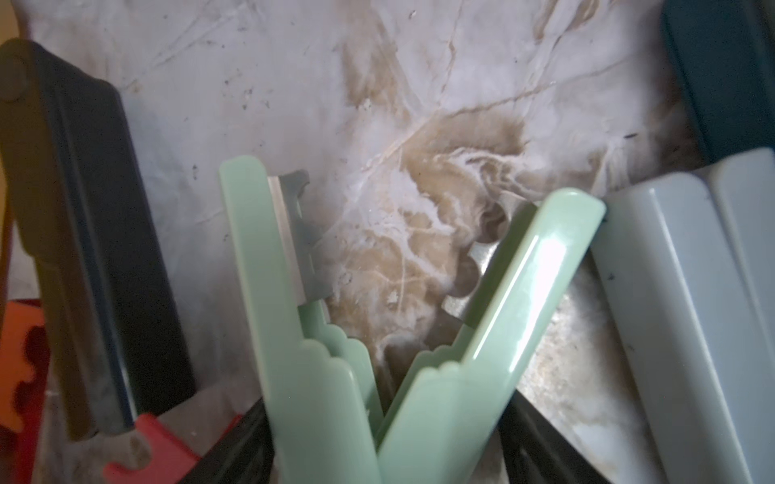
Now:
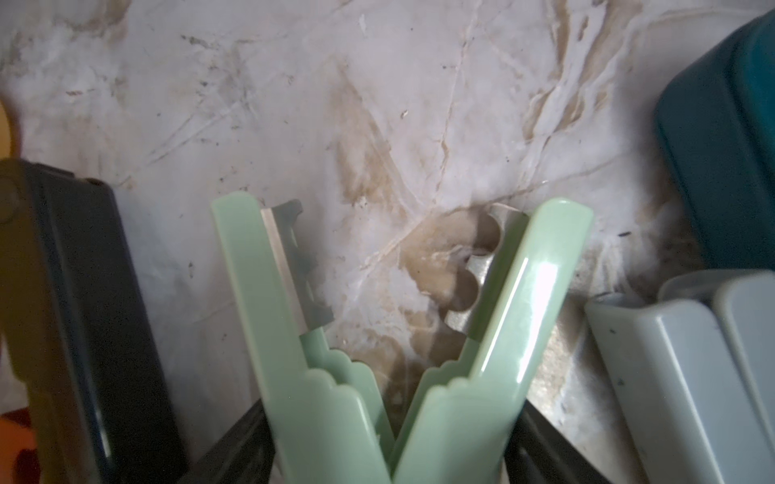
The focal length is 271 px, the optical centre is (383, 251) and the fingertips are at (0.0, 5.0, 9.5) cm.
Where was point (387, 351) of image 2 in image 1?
[385, 251]
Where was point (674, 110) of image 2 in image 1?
[682, 9]
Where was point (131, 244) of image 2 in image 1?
[137, 146]
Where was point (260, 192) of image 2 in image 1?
[264, 94]
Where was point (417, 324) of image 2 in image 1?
[415, 225]
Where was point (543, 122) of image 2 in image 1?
[554, 21]
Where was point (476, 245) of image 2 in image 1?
[479, 147]
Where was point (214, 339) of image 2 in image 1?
[215, 239]
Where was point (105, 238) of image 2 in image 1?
[111, 133]
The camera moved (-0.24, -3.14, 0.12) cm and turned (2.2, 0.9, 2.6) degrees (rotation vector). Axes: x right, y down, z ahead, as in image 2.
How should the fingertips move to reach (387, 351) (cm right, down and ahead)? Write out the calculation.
Same point in image 1: (385, 251)
Lens distortion: small
Corrected for the turn = (385, 251) rotated by (-2.2, -0.9, -2.6) degrees = (381, 261)
Disparity in y = 261 - 351 = -90 px
Pixels from centre = 261 - 251 = 10 px
Depth = (focal length * move down - pixels from centre * move ahead) / disparity = (271 * (-3.14) - 10 * 0.12) / (-90) = (-850.94 - 1.2) / (-90) = -852.14 / (-90) = 9.5 cm
Right of the camera ~ 0.2 cm
Down from the camera ~ 3.3 cm
From the fingertips = (right, down, depth) - fingertips = (0.2, 3.3, 9.5) - (0.0, 5.0, 9.5) = (0.2, -1.7, 0.0) cm
Between the fingers? maybe
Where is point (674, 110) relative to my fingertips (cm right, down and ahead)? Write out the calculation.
Same point in image 1: (682, 9)
Lens distortion: small
Corrected for the turn = (682, 9) rotated by (-2.2, -0.9, -2.6) degrees = (653, 18)
Disparity in y = 18 - 110 = -92 px
Pixels from centre = 18 - 251 = -233 px
Depth = (focal length * move down - pixels from centre * move ahead) / disparity = (271 * (-3.14) - (-233) * 0.12) / (-92) = (-850.94 - (-27.96)) / (-92) = -822.98 / (-92) = 8.9 cm
Right of the camera ~ 9.5 cm
Down from the camera ~ -4.4 cm
From the fingertips = (right, down, depth) - fingertips = (9.5, -4.4, 8.9) - (0.0, 5.0, 9.5) = (9.5, -9.4, -0.6) cm
Between the fingers? no
